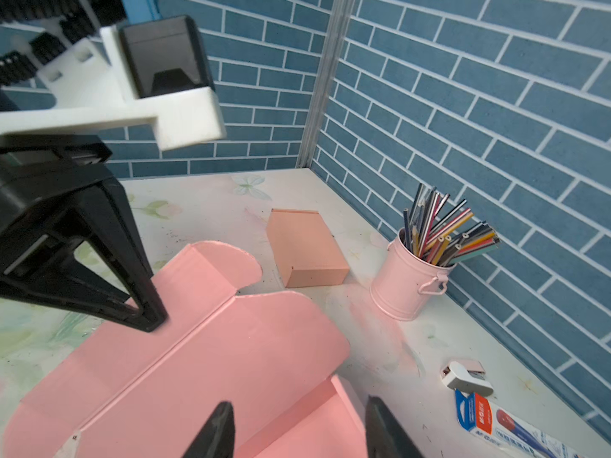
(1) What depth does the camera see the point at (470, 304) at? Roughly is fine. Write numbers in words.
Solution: five hundred sixty-five millimetres
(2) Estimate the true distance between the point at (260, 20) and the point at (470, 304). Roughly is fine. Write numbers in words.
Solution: six hundred eighty-eight millimetres
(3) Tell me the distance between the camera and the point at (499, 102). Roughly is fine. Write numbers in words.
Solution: four hundred ninety-three millimetres
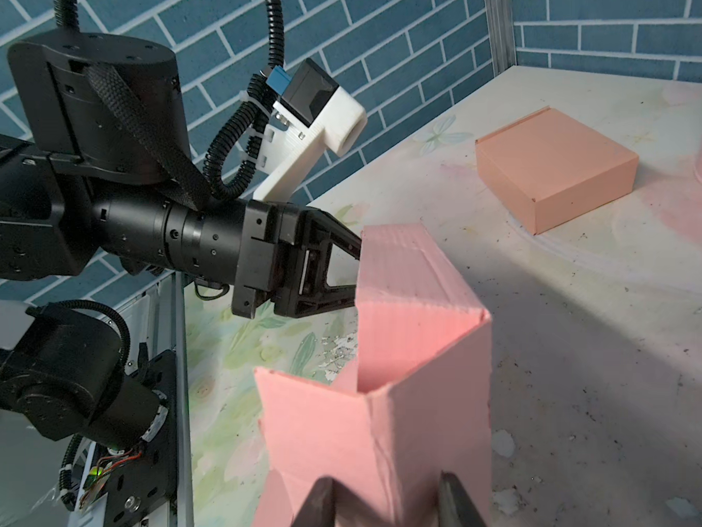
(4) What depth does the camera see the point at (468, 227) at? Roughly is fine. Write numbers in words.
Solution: four hundred eleven millimetres
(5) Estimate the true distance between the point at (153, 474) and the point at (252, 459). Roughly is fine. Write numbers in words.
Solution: one hundred seven millimetres
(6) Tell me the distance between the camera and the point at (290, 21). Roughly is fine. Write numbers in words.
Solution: five hundred seventy-two millimetres
